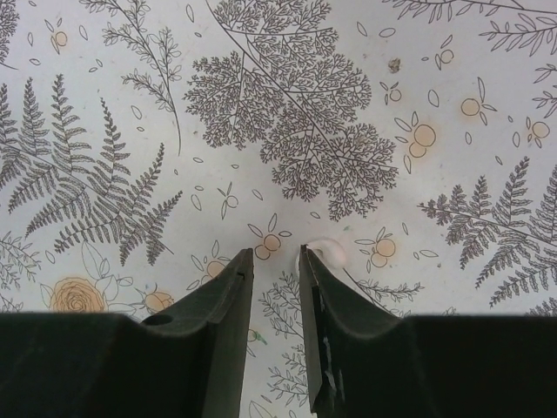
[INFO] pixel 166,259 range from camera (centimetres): 20.2
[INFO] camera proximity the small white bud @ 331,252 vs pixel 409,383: pixel 409,383
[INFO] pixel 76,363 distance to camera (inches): 1.3
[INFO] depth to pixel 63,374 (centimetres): 3.1
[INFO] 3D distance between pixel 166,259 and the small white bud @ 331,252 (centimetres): 9.6
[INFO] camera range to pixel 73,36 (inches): 7.4
